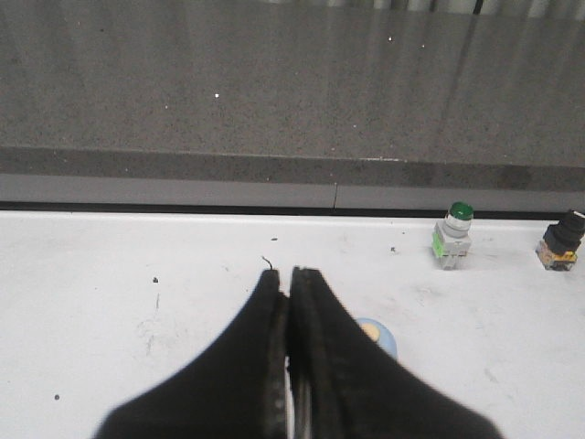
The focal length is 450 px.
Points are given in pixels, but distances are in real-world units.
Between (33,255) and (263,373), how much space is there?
1.702ft

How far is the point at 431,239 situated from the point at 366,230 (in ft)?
0.269

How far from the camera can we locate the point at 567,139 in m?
0.591

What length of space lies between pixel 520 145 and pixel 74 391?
21.93 inches

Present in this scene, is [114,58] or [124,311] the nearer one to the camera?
[124,311]

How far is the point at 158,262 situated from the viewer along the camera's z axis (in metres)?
0.507

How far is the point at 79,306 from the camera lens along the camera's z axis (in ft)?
1.490

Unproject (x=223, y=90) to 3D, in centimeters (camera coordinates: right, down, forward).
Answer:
(-10.0, -15.6, 64.4)

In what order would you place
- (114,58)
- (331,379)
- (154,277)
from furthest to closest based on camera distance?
(114,58), (154,277), (331,379)

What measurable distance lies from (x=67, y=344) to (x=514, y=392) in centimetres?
41.1

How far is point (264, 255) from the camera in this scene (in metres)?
0.525

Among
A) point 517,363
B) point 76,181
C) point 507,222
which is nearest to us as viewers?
point 517,363

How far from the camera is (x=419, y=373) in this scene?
419 millimetres

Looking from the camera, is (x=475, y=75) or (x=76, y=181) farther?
(x=475, y=75)

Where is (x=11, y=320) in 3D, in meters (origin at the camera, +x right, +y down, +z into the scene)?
(-0.272, 0.117, 0.436)

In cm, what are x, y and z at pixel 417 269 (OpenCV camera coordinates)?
(14.4, 8.1, 52.1)

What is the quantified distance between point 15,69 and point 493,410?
28.71 inches

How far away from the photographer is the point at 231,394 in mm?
64

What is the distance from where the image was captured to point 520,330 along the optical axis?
1.512 feet

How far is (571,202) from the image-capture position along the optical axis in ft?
1.952

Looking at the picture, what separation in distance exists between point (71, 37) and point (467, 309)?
74.0 cm

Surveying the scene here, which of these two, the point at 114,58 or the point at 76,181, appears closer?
the point at 76,181

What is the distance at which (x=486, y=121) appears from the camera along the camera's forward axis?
2.027ft
